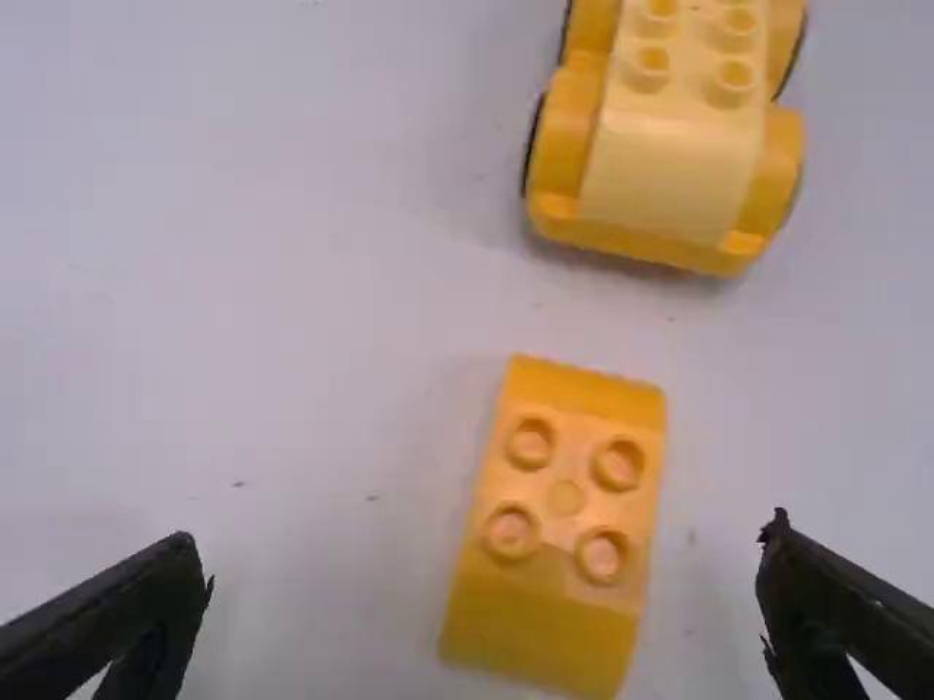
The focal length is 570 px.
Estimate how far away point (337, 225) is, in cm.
14.8
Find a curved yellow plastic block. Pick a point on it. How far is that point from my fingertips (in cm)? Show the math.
Where the fingertips would meet: pixel (482, 562), depth ~ 9.5 cm
Curved yellow plastic block: pixel (565, 549), depth ~ 9.5 cm
Ahead = object depth - fingertip depth = 9.5 - 9.5 = 0.0 cm
Right of the fingertips ~ 1.4 cm
Down from the fingertips ~ -0.2 cm
Total distance = sqrt(ahead**2 + right**2 + down**2) = sqrt(0.0**2 + 1.4**2 + (-0.2)**2) = 1.4 cm
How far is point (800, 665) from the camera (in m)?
0.083
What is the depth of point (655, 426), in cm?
10.3
